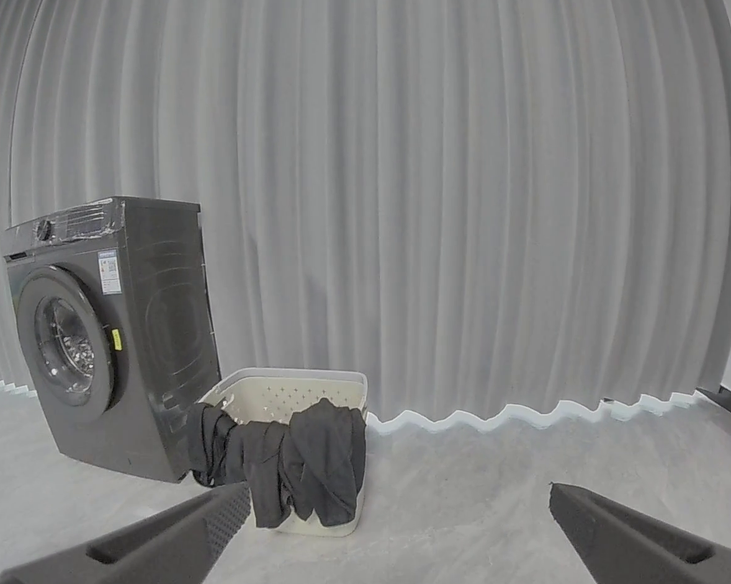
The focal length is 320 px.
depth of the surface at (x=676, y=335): 991 mm
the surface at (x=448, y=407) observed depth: 1142 mm
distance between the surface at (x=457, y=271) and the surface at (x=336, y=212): 440 mm
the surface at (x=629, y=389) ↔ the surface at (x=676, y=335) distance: 310 mm
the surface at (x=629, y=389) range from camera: 1058 mm
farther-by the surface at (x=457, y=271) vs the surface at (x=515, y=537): 438 mm
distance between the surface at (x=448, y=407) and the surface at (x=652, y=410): 958 mm
